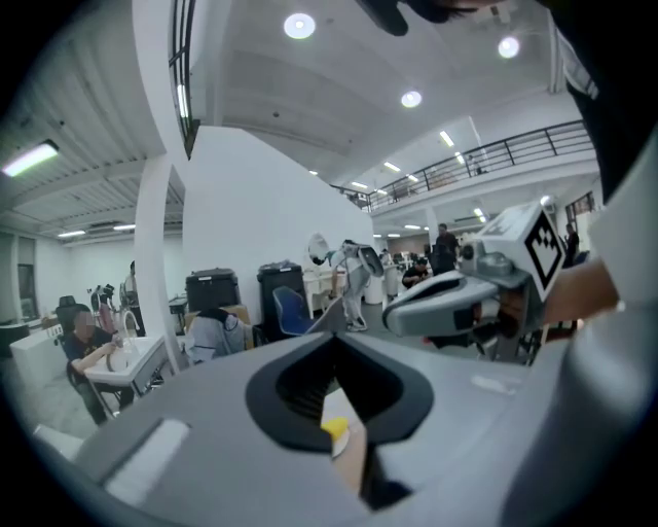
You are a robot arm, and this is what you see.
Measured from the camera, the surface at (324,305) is 9.1 feet away.
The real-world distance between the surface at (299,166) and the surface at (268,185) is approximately 3.0 feet.
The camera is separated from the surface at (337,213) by 11.5 feet.
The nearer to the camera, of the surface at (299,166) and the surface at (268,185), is the surface at (268,185).
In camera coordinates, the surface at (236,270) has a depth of 7.3 feet.
